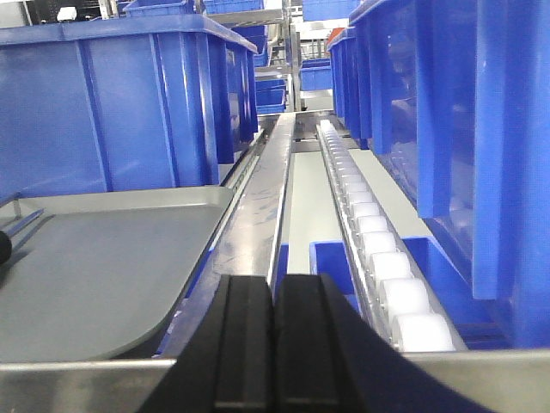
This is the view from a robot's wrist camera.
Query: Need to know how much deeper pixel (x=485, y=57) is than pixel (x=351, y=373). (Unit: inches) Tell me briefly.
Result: It's 4.4 in deeper.
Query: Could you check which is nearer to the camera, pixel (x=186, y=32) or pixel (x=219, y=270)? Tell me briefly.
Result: Pixel (x=219, y=270) is the nearer one.
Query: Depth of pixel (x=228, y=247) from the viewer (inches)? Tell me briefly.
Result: It's 10.8 in away.
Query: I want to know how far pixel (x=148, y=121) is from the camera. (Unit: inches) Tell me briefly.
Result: Its depth is about 15.6 in.
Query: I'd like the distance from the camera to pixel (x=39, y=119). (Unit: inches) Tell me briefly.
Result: It's 15.9 in away.
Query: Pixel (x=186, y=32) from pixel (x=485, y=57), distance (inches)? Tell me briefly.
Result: They're about 10.7 in apart.
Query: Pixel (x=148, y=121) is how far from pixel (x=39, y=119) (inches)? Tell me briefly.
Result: Roughly 4.1 in.
